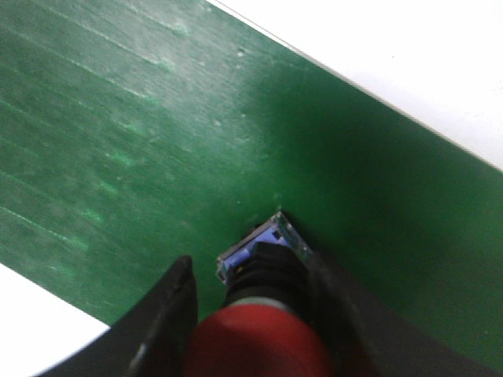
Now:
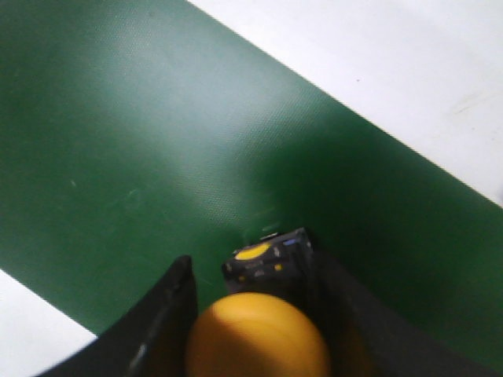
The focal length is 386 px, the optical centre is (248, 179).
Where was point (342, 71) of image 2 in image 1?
[376, 48]
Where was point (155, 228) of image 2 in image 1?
[191, 242]
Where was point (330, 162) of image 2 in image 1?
[375, 168]
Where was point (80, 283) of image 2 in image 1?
[120, 297]
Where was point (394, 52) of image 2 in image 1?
[435, 23]
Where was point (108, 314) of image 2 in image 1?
hidden
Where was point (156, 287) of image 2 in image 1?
on the gripper
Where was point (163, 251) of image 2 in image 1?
[201, 265]
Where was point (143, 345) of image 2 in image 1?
on the gripper
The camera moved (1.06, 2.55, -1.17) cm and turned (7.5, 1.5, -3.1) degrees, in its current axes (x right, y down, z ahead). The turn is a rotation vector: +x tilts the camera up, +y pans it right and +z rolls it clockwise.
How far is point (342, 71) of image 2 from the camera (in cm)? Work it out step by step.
In image 1: (376, 48)
Lens distortion: small
Without the rotation = (376, 48) rotated by (-7.5, -1.5, 3.1) degrees = (366, 110)
Parallax in y = 110 - 71 = 39 px
Pixels from centre = 110 - 179 = -69 px
Depth = (focal length · move down - pixels from centre · move ahead) / parallax = (386 · 2.55 - (-69) · (-1.17)) / 39 = (984.3 - 80.73) / 39 = 903.57 / 39 = 23.2 cm
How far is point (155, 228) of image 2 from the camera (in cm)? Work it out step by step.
In image 1: (191, 242)
Lens distortion: small
Without the rotation = (191, 242) rotated by (-7.5, -1.5, 3.1) degrees = (174, 292)
Parallax in y = 292 - 228 = 64 px
Pixels from centre = 292 - 179 = 113 px
Depth = (focal length · move down - pixels from centre · move ahead) / parallax = (386 · 2.55 - 113 · (-1.17)) / 64 = (984.3 - (-132.21)) / 64 = 1116.51 / 64 = 17.4 cm
